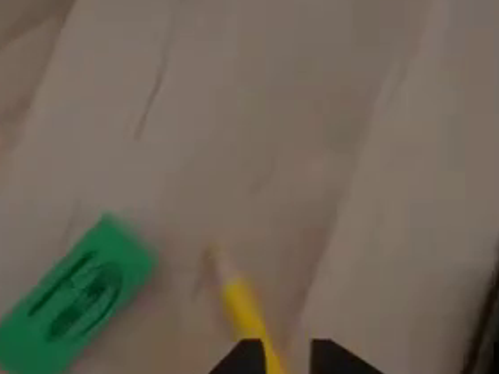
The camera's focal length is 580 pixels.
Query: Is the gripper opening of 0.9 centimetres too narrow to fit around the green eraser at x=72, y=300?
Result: Yes.
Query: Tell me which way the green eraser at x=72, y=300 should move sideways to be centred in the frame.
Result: Right.
